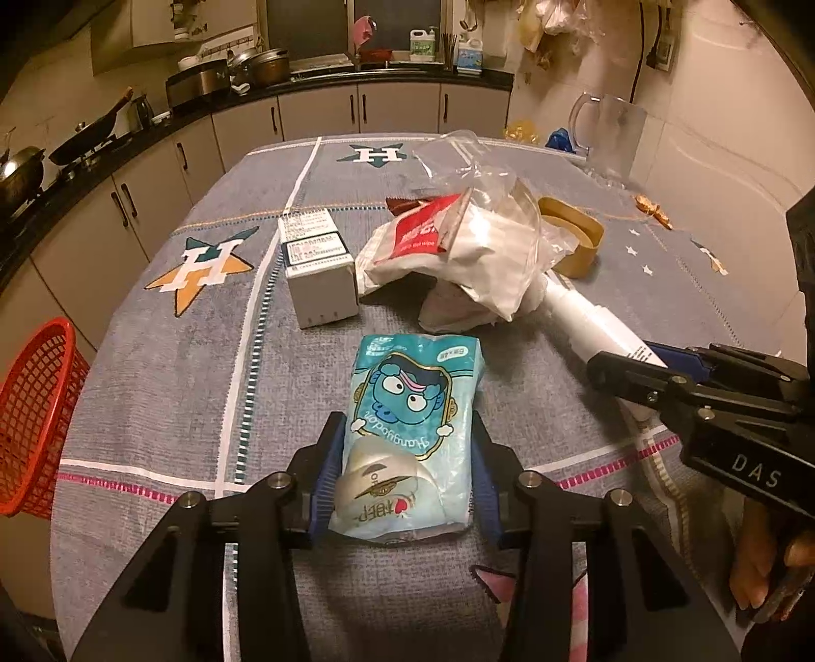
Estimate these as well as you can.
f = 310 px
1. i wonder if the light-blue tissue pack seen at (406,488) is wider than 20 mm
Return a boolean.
True
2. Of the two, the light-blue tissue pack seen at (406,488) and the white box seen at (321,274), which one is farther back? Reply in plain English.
The white box lies farther out.
